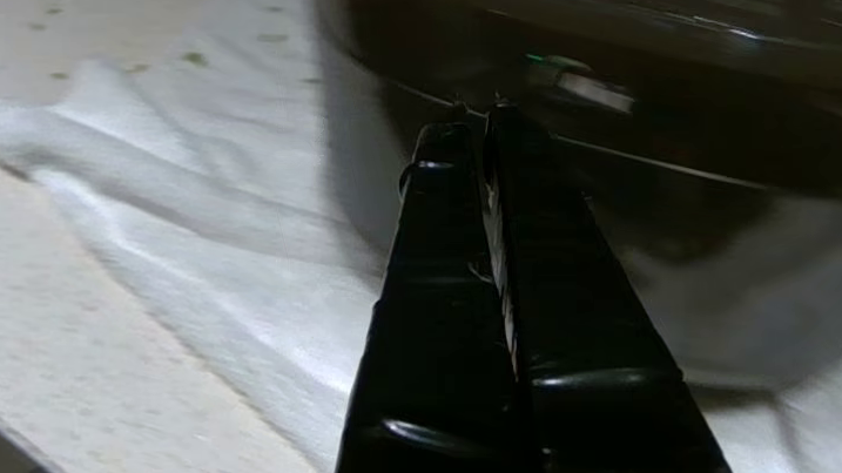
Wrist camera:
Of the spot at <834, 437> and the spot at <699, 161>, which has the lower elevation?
The spot at <834, 437>.
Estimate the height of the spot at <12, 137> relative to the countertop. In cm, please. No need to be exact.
Around 3 cm.
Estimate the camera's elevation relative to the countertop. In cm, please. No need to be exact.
Around 31 cm.
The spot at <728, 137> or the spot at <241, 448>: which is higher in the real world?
The spot at <728, 137>.
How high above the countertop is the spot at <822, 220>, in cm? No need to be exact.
Around 15 cm.
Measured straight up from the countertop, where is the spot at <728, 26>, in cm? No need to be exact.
Around 20 cm.
